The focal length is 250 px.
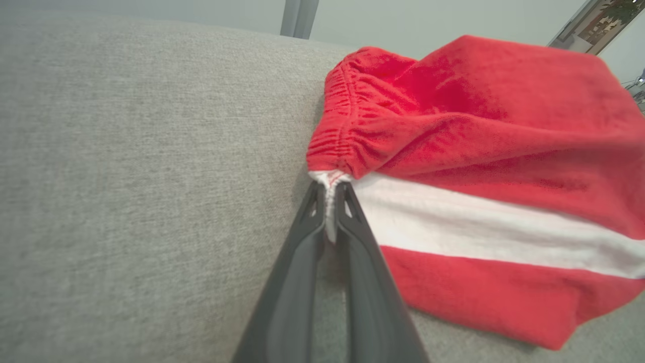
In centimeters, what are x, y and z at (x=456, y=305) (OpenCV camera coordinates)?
(5.8, 5.7, 10.4)

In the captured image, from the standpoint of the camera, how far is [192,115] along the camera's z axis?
0.131m

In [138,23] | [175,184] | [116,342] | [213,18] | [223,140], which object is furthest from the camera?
[213,18]

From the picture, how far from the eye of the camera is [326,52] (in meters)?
0.250

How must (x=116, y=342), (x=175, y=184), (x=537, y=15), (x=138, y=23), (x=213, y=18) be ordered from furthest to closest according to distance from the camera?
(x=537, y=15) > (x=213, y=18) > (x=138, y=23) > (x=175, y=184) > (x=116, y=342)

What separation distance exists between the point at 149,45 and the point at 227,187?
13.4 centimetres

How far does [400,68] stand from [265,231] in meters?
0.140

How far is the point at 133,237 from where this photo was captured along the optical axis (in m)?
0.085

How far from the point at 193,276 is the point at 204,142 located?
6.4 cm

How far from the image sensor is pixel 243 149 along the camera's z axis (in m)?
0.126

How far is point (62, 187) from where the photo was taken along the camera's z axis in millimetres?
88

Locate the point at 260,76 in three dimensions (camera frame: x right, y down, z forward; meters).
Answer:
(-0.045, -0.069, 0.177)

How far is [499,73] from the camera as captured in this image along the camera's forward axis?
0.129 metres

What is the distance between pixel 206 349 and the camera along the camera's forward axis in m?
0.073

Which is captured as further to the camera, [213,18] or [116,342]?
[213,18]

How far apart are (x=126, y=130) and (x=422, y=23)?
0.743m

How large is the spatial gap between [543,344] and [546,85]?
0.126m

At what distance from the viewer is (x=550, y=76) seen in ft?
0.403

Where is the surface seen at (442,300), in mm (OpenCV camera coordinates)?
(52, 55, 104)

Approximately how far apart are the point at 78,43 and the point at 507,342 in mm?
289

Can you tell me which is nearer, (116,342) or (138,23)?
(116,342)

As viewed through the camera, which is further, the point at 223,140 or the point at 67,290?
the point at 223,140

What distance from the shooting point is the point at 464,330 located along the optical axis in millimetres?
106
